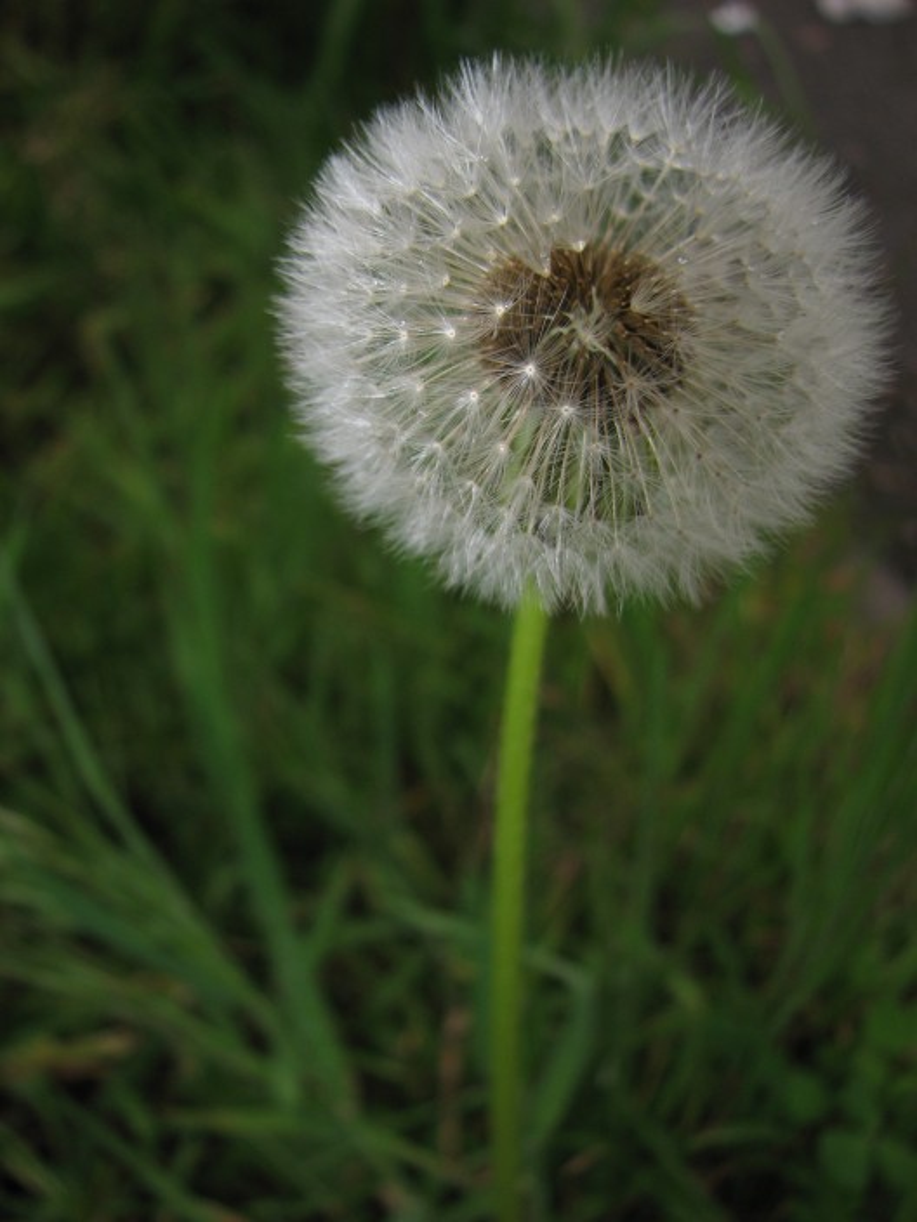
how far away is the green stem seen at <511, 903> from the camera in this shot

6.2 inches

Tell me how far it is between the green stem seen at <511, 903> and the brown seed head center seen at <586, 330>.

1.8 inches

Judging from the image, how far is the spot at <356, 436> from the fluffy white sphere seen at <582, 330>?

0.8 inches

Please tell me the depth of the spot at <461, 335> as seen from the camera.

5.8 inches

